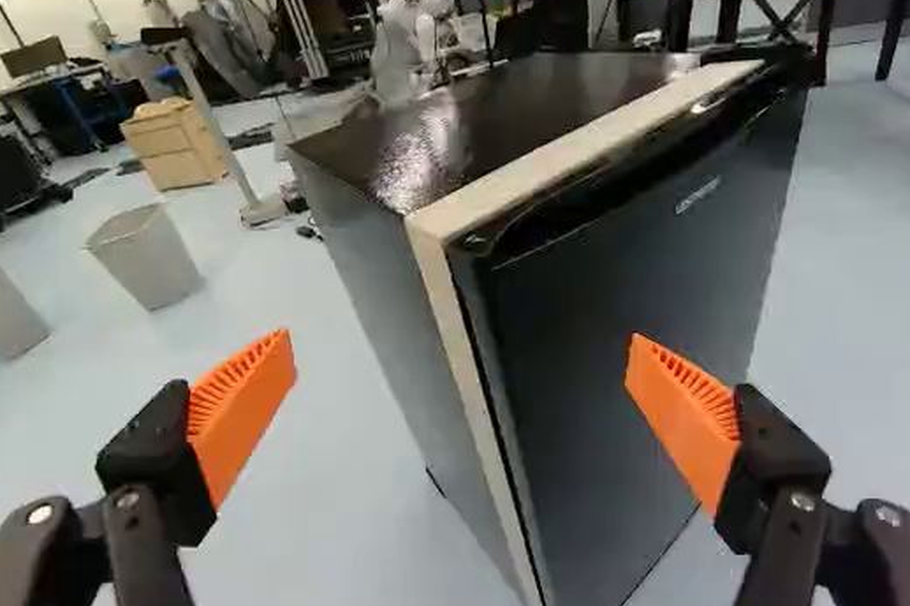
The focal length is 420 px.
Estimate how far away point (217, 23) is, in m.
6.053
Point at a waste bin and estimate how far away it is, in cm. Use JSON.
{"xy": [141, 249], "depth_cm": 165.7}
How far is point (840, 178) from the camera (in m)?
1.626
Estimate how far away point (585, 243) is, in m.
0.301
